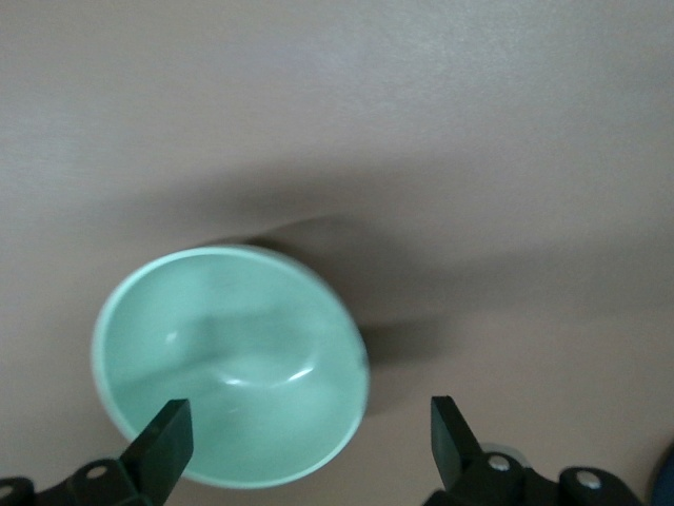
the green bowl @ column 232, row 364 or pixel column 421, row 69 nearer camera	Pixel column 421, row 69.
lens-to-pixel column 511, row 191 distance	214 millimetres.
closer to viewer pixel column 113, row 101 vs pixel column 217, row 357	Pixel column 113, row 101.
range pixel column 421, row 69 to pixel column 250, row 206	113 millimetres.
